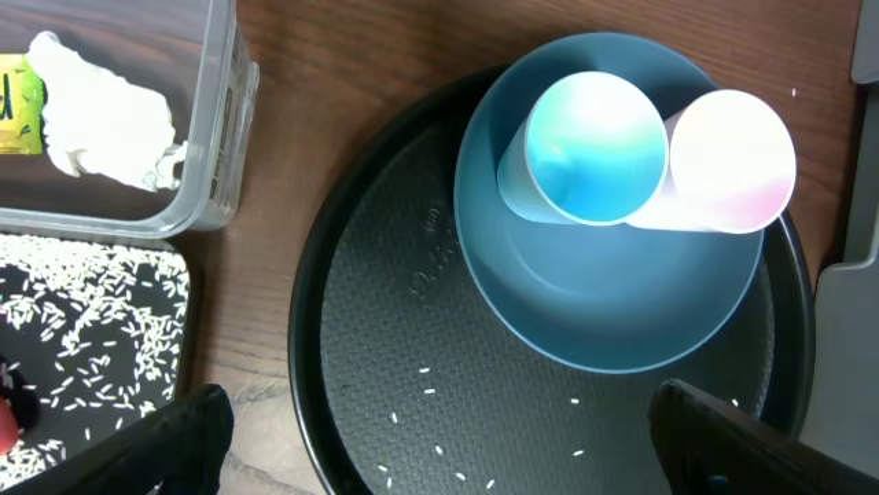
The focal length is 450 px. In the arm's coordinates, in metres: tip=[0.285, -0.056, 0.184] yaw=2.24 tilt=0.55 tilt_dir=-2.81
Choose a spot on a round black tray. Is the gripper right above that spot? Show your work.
Round black tray: at (392, 316)
Spot straight below the gripper: (380, 321)
Gap right in the image ≈ 0.007 m
Gap up in the image ≈ 0.002 m
Image right, in the arm's axes = (cos(yaw), sin(yaw)) = (cos(2.24), sin(2.24)) = (-0.620, 0.784)
Image up, in the arm's axes = (-sin(yaw), cos(yaw)) = (-0.784, -0.620)
Move = gap right · image right + gap up · image up = 0.007 · (-0.620, 0.784) + 0.002 · (-0.784, -0.620) = (-0.006, 0.004) m
New position = tip + move = (0.285, -0.056) + (-0.006, 0.004) = (0.279, -0.052) m
Length of the move = √((-0.006)² + 0.004²) = 0.007 m
Lined up (within 0.02 m)? 0.007 < 0.02, so yes
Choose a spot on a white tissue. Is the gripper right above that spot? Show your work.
White tissue: at (107, 129)
Spot straight below the gripper: (380, 321)
Gap right in the image ≈ -0.147 m
Gap up in the image ≈ 0.104 m
Image right, in the arm's axes = (cos(yaw), sin(yaw)) = (cos(2.24), sin(2.24)) = (-0.620, 0.784)
Image up, in the arm's axes = (-sin(yaw), cos(yaw)) = (-0.784, -0.620)
Move = gap right · image right + gap up · image up = -0.147 · (-0.620, 0.784) + 0.104 · (-0.784, -0.620) = (0.010, -0.180) m
New position = tip + move = (0.285, -0.056) + (0.010, -0.180) = (0.295, -0.236) m
Length of the move = √(0.010² + (-0.180)²) = 0.180 m
Lined up (within 0.02 m)? 0.180 ≥ 0.02, so no
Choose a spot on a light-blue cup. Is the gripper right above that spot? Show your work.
Light-blue cup: at (584, 160)
Spot straight below the gripper: (380, 321)
Gap right in the image ≈ 0.118 m
Gap up in the image ≈ 0.099 m
Image right, in the arm's axes = (cos(yaw), sin(yaw)) = (cos(2.24), sin(2.24)) = (-0.620, 0.784)
Image up, in the arm's axes = (-sin(yaw), cos(yaw)) = (-0.784, -0.620)
Move = gap right · image right + gap up · image up = 0.118 · (-0.620, 0.784) + 0.099 · (-0.784, -0.620) = (-0.151, 0.031) m
New position = tip + move = (0.285, -0.056) + (-0.151, 0.031) = (0.134, -0.025) m
Length of the move = √((-0.151)² + 0.031²) = 0.154 m
Lined up (within 0.02 m)? 0.154 ≥ 0.02, so no
